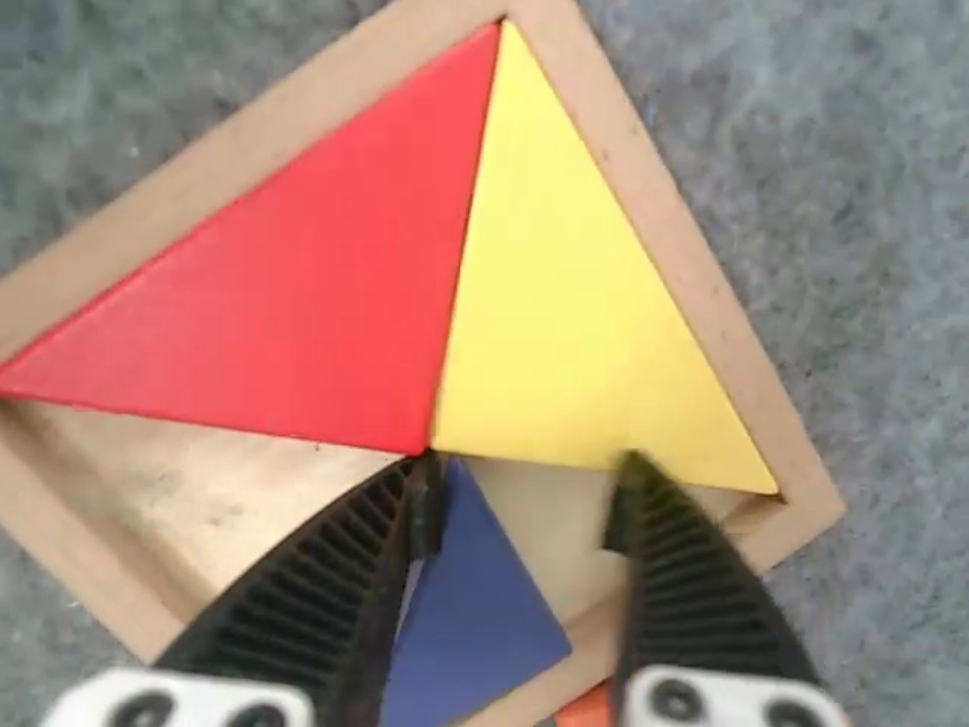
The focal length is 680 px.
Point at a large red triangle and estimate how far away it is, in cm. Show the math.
Position in the image: (286, 318)
Opposite edges: (241, 199), (417, 451)
Size in the image = √((417 − 241)² + (451 − 199)²) = 307 px
True size ≈ 4.9 cm
Depth = focal length × true size / size in the image = 680 × 4.9 / 307 = 10.9 cm
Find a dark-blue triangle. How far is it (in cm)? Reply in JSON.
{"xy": [468, 608], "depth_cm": 13.3}
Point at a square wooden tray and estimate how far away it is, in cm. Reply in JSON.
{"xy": [682, 214], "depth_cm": 11.7}
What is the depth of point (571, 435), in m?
0.123
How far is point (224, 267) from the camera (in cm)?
10.5
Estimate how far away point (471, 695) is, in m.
0.138
